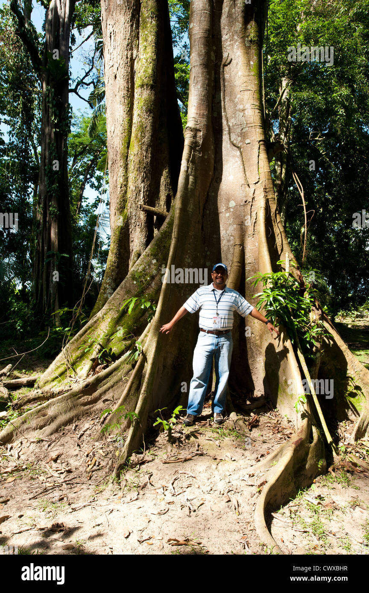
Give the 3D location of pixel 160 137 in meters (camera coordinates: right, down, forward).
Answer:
(-0.37, -2.48, 6.14)

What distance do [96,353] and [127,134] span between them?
3481 mm

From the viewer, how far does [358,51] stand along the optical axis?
43.3 feet

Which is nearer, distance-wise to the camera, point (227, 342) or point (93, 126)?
point (227, 342)

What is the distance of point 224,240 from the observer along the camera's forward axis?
17.3 ft

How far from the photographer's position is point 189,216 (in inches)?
199

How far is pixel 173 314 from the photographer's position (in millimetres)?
4793

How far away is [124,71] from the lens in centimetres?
627

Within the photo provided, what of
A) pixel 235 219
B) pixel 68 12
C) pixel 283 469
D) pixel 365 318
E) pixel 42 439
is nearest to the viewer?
pixel 283 469

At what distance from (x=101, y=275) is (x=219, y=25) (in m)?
5.94

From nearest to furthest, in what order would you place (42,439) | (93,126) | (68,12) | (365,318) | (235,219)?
(42,439), (235,219), (68,12), (93,126), (365,318)

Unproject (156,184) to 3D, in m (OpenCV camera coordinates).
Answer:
(-0.44, -1.73, 6.08)

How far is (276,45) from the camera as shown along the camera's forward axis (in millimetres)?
13578

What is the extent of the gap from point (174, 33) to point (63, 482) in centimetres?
1908

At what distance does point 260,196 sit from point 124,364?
2754 mm

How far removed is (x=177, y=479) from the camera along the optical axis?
11.7 feet

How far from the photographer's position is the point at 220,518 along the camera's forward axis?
10.1ft

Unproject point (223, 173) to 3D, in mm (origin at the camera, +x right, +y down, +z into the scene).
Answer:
(527, -1680, 5398)

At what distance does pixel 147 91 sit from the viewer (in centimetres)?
596

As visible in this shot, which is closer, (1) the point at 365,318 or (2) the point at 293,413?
(2) the point at 293,413

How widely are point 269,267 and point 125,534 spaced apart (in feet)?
10.7

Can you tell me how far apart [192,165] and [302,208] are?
11934 mm
